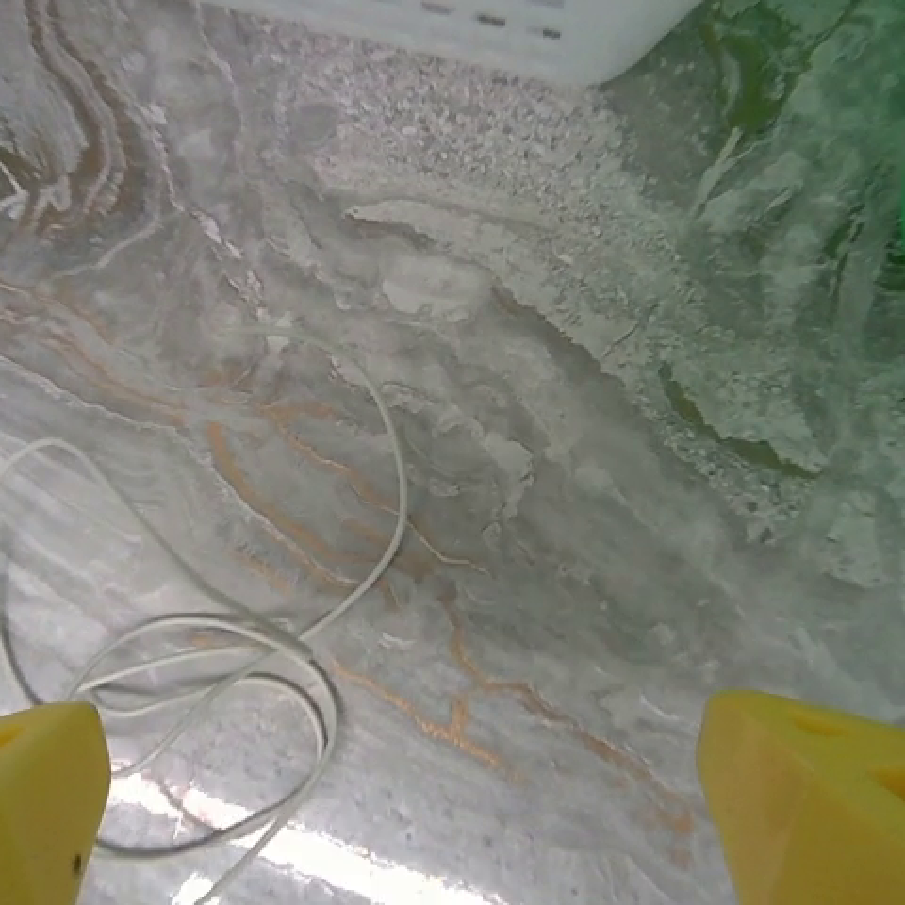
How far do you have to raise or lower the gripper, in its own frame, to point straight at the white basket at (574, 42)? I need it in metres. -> Move 0.083 m up.
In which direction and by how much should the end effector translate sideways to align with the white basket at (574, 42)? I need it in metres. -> About 0.033 m right.
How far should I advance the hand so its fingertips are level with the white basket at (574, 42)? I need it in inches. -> Roughly 3.4 in ahead of the tips.
